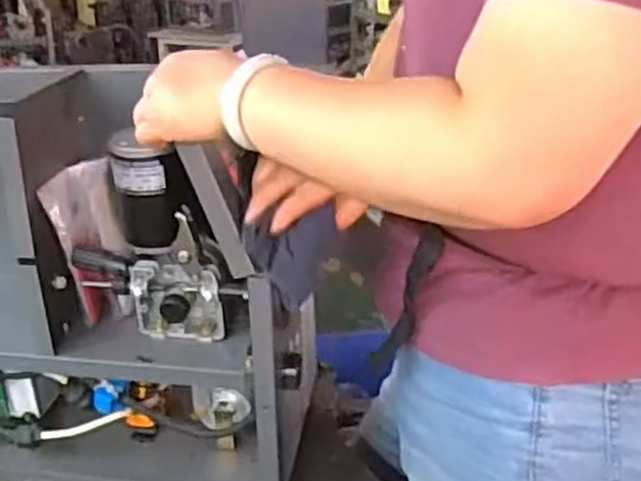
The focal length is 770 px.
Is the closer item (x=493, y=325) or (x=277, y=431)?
(x=493, y=325)

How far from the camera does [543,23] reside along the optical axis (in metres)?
0.442

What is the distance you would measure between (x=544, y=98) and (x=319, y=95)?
150 mm

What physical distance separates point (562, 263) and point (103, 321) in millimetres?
458

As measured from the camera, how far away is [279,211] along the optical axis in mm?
651

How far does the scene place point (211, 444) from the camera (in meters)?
0.876

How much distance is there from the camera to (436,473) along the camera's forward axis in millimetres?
754

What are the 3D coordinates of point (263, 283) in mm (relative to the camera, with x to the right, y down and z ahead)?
(-51, 38, 674)

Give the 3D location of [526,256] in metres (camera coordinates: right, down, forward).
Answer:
(0.158, 0.013, 0.607)

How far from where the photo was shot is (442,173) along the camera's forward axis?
477 mm

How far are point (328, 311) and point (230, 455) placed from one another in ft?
3.710

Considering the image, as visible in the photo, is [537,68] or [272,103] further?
[272,103]

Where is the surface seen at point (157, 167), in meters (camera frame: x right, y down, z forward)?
(-0.155, -0.069, 0.722)

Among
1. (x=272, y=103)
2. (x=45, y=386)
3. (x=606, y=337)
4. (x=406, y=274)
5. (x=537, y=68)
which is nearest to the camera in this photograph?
(x=537, y=68)

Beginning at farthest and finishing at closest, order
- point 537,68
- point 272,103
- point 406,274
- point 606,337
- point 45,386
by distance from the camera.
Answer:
point 45,386 > point 406,274 > point 606,337 > point 272,103 > point 537,68

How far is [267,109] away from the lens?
0.558 m

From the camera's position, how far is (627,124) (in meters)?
0.476

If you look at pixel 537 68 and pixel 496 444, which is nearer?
pixel 537 68

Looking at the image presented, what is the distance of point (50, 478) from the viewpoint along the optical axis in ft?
2.791

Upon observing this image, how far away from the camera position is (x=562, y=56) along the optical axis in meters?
0.445

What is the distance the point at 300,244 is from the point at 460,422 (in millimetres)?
221

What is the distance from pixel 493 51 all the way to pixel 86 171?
0.481 m

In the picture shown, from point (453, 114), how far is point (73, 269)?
442mm
